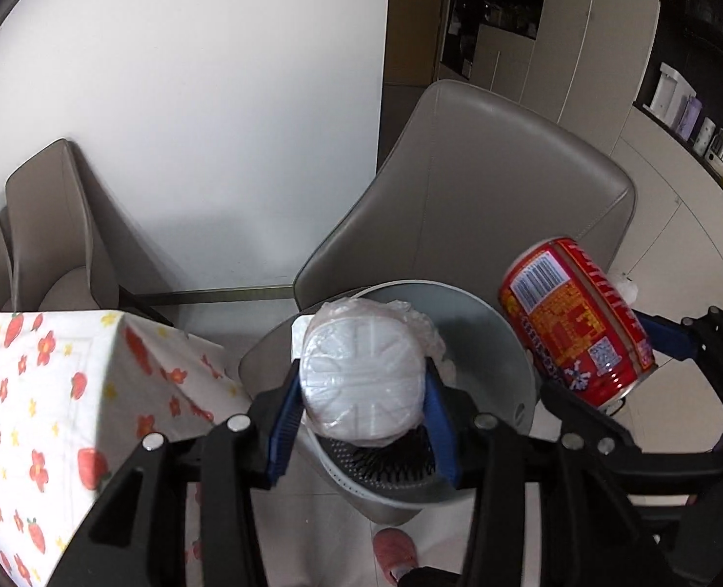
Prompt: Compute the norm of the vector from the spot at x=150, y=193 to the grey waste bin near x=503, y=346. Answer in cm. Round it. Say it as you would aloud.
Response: Ninety-four centimetres.

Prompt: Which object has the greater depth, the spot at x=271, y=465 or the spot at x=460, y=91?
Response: The spot at x=460, y=91.

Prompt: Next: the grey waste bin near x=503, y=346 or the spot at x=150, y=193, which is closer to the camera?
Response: The grey waste bin near x=503, y=346.

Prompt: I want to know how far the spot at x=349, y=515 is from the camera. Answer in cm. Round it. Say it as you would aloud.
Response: Seventy-four centimetres.

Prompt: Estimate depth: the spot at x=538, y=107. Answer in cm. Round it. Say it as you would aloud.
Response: One hundred thirty-three centimetres.

